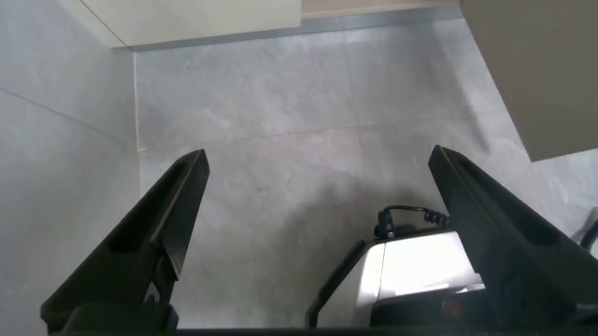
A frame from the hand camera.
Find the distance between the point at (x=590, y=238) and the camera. 73.0 cm
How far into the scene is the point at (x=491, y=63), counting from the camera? 64.6 cm
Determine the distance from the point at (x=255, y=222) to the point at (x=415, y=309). 39.7 cm
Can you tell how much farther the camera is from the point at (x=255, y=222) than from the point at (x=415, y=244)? 25.0 cm
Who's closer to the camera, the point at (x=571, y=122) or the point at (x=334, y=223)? the point at (x=571, y=122)
